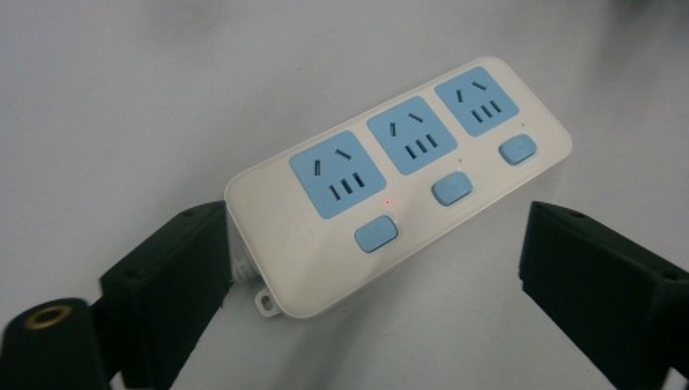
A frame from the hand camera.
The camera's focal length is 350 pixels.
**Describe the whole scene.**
A white power strip with three blue socket panels and three matching switches lies diagonally on a plain pale surface. A small red light glows near one of the switches. Dark gripper fingers reach in from the left and right edges.

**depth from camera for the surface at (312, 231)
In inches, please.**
From the viewpoint of this photo, the surface at (312, 231) is 6.0 inches away.

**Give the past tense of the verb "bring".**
The past tense of "bring" is "brought".

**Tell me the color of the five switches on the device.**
There are only three switches, not five, and they are blue.

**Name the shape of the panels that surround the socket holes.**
Squares with rounded corners

